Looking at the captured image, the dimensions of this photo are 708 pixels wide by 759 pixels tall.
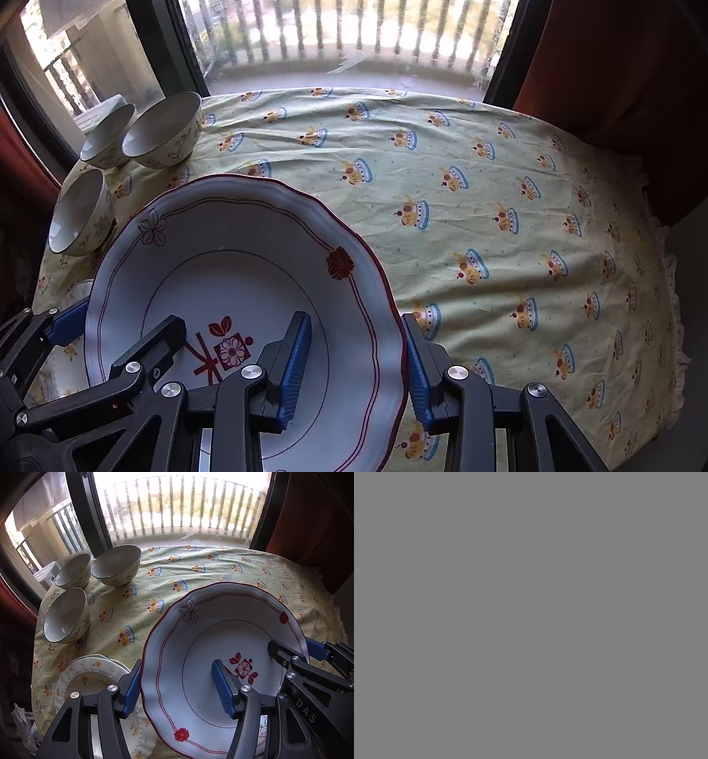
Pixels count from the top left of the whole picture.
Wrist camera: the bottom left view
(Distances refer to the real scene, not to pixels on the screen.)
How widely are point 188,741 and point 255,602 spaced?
15.3 centimetres

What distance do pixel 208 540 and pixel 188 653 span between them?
620 millimetres

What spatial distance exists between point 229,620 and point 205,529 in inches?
22.57

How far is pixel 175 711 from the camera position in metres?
0.10

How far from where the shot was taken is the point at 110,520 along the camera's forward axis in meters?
0.40

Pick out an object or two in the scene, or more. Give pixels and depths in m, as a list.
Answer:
- balcony railing [177,512]: 0.422 m

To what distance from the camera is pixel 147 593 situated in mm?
293

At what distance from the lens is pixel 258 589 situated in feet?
0.42

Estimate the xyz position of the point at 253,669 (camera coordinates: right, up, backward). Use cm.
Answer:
(8.1, -4.7, -12.5)

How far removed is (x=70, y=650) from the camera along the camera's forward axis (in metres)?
0.23

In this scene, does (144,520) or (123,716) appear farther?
(144,520)

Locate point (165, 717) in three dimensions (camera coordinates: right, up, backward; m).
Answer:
(-0.011, -0.075, -0.093)

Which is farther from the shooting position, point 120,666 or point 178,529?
point 178,529

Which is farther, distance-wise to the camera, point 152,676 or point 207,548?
point 207,548

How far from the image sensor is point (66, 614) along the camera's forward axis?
0.744 feet

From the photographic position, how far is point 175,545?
0.38 m

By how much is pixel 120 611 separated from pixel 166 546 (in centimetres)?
26.1

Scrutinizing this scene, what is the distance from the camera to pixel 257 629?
0.14 m
